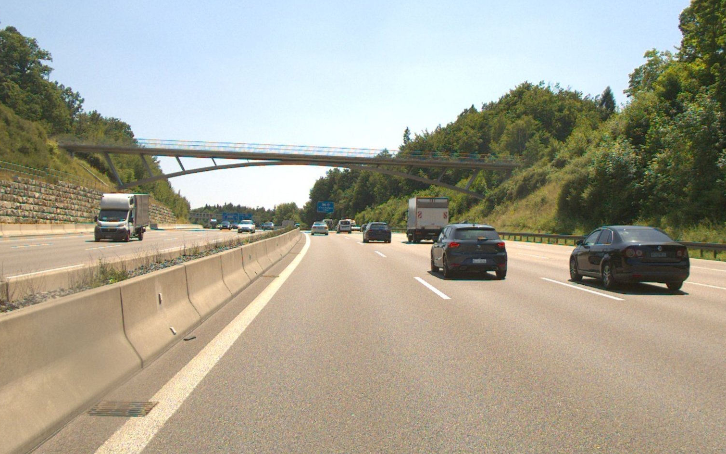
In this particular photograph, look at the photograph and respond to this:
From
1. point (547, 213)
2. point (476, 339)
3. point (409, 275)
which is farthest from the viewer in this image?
point (547, 213)

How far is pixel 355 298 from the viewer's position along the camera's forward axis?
49.9 ft

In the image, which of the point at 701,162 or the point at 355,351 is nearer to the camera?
the point at 355,351

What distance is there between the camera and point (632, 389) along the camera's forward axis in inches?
284

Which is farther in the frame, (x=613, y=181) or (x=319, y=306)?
(x=613, y=181)

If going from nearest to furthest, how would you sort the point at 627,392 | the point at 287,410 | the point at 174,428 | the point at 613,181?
the point at 174,428 → the point at 287,410 → the point at 627,392 → the point at 613,181

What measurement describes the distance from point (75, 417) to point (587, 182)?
6703 centimetres

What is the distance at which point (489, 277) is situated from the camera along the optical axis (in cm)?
2134

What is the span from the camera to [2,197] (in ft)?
215

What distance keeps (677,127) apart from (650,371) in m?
48.8

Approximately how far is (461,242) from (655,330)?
914cm

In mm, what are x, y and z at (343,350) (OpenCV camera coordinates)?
(-230, 1378, 9112)

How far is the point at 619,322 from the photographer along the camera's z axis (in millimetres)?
11911

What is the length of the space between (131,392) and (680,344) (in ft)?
21.9

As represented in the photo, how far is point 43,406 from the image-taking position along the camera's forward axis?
17.7 ft

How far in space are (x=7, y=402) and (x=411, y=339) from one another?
5875mm

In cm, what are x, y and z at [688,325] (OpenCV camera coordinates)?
(485, 140, 1160)

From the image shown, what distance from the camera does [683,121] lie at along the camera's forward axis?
51.9 metres

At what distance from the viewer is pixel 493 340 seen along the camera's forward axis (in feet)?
33.1

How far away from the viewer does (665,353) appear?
29.7 feet

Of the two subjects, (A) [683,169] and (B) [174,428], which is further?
(A) [683,169]

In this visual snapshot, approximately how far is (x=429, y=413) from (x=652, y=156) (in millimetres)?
58302

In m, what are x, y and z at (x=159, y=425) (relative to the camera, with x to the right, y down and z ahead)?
(-1.51, 1.41, 5.80)
